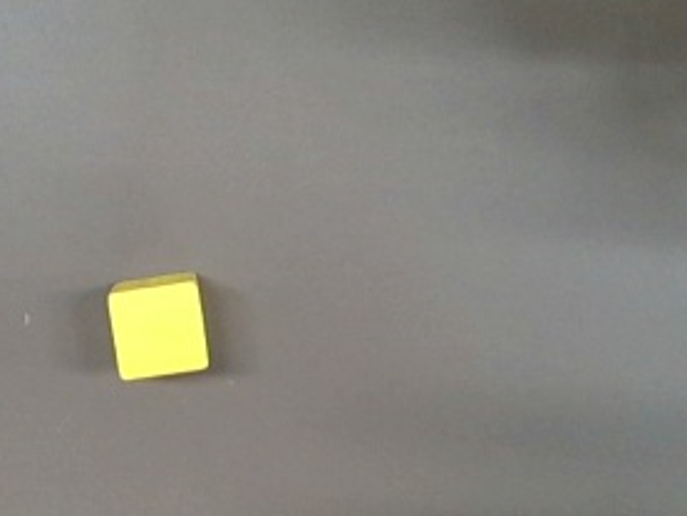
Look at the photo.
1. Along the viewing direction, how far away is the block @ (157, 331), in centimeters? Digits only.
50.9
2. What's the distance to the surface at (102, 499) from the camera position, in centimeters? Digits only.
56.4
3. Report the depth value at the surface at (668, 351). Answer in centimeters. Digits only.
60.4
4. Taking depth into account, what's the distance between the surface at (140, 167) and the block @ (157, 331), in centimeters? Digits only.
10.1
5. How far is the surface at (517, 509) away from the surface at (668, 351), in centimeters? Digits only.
12.9
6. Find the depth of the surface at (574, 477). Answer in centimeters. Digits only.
60.4
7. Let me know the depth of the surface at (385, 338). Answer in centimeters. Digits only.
57.9
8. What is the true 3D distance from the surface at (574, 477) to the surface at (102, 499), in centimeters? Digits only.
28.6
